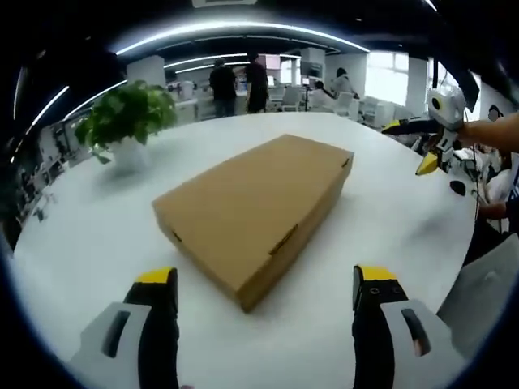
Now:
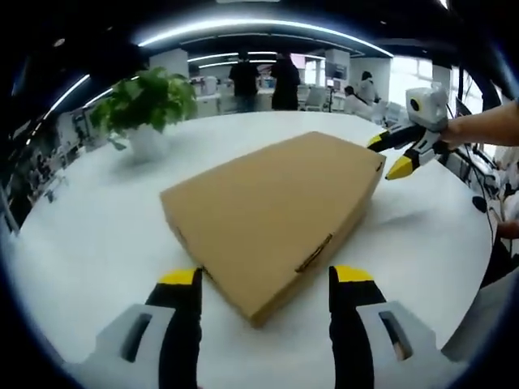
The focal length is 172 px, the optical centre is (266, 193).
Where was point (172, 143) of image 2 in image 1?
[155, 153]
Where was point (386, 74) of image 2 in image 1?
[362, 69]
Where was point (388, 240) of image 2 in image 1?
[361, 227]
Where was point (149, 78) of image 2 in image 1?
[130, 91]
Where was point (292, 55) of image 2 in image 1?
[267, 56]
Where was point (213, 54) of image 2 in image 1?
[189, 59]
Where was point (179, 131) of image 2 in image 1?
[161, 141]
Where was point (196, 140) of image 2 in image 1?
[177, 149]
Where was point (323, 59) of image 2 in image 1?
[298, 58]
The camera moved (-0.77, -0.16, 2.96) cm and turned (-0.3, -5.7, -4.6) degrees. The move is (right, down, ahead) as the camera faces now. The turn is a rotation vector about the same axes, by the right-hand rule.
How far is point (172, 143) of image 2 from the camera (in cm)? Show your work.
In image 1: (155, 153)
Lens distortion: too large to triangulate
Estimated depth ≈ 58.0 cm
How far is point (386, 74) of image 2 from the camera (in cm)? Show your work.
In image 1: (362, 69)
Lens distortion: too large to triangulate
Estimated depth ≈ 328.3 cm
